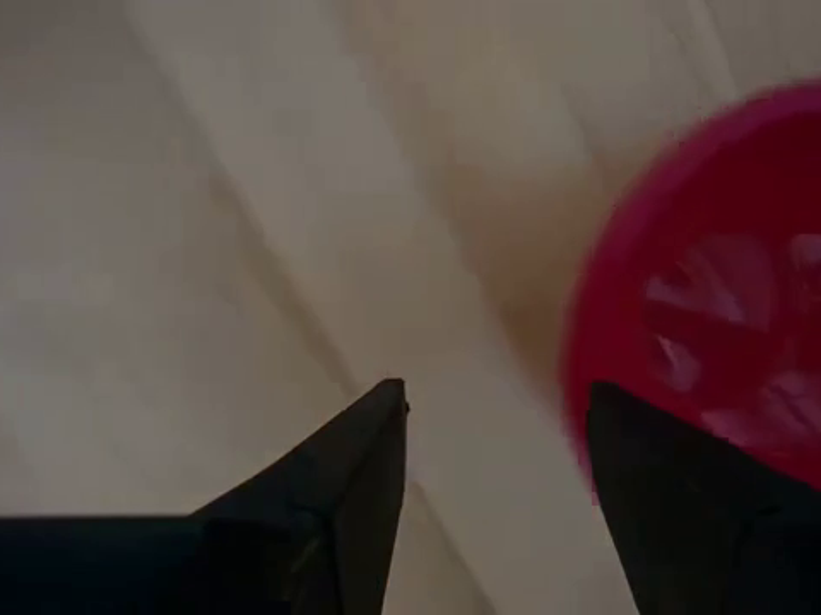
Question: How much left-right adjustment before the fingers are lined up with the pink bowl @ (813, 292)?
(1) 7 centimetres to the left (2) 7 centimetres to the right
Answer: (2) 7 centimetres to the right

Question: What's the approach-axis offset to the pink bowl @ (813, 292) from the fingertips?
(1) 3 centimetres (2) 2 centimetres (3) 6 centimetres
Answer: (2) 2 centimetres

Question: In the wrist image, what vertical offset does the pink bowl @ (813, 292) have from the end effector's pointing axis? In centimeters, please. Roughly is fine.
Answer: 2 centimetres up

